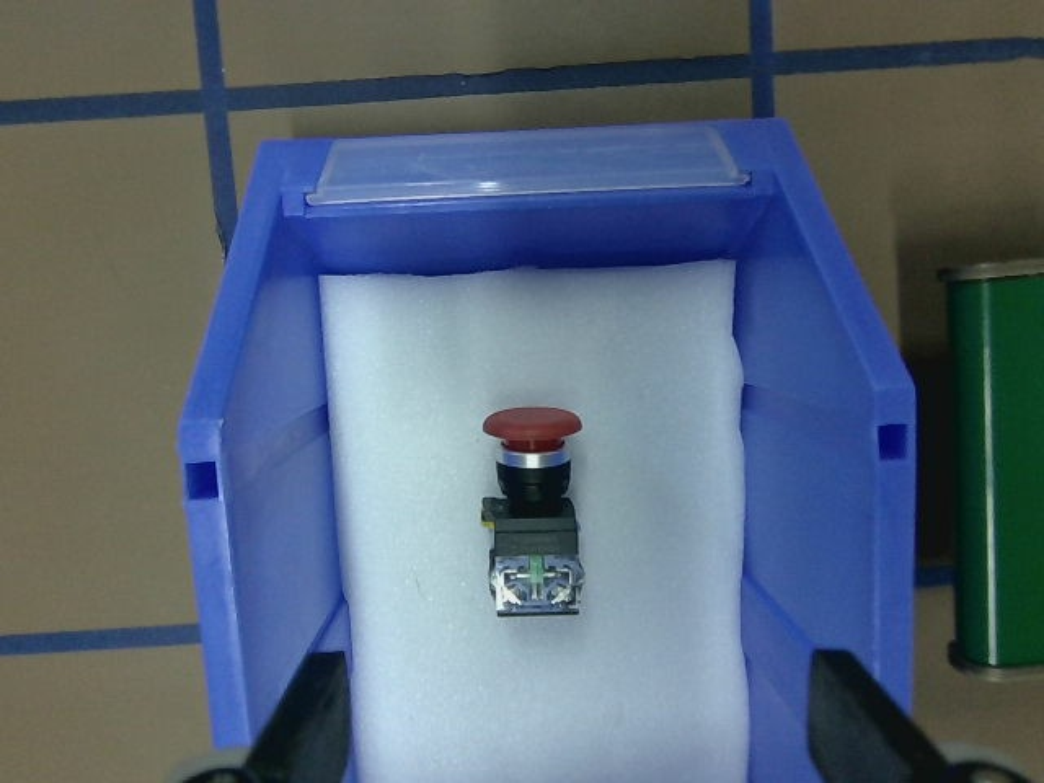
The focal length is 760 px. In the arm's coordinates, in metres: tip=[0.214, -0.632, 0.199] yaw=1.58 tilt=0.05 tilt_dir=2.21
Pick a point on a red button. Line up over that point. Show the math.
Red button: at (530, 431)
Where the gripper would land: (548, 516)
Offset right in the picture ≈ -0.006 m
Offset up in the picture ≈ 0.034 m
Picture right, in the arm's axes = (cos(yaw), sin(yaw)) = (cos(1.58), sin(1.58)) = (-0.009, 1.000)
Picture up, in the arm's axes = (-sin(yaw), cos(yaw)) = (-1.000, -0.009)
Move = offset right × picture right + offset up × picture up = -0.006 × (-0.009, 1.000) + 0.034 × (-1.000, -0.009) = (-0.034, -0.006) m
Target = tip + move = (0.214, -0.632) + (-0.034, -0.006) = (0.180, -0.638) m
Length of the move = √((-0.034)² + (-0.006)²) = 0.035 m
Lined up already (within 0.02 m)? 0.035 ≥ 0.02, so no
